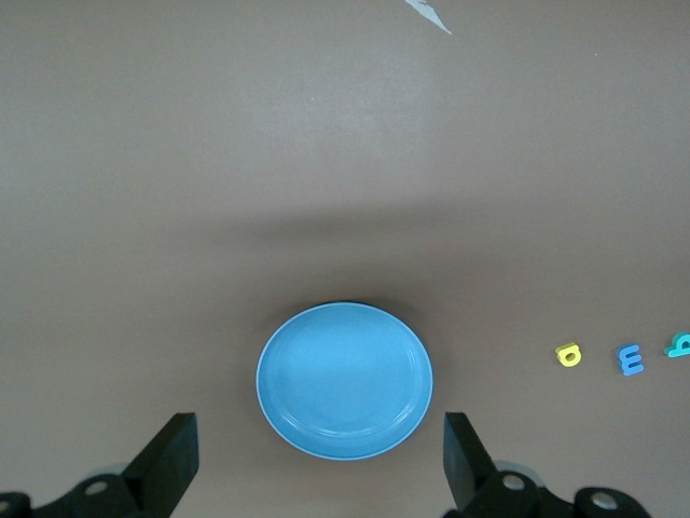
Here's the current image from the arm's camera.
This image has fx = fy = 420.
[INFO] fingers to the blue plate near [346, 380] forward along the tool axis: 315 mm.
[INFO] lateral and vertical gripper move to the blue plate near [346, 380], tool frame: 8 mm to the right / 102 mm down.
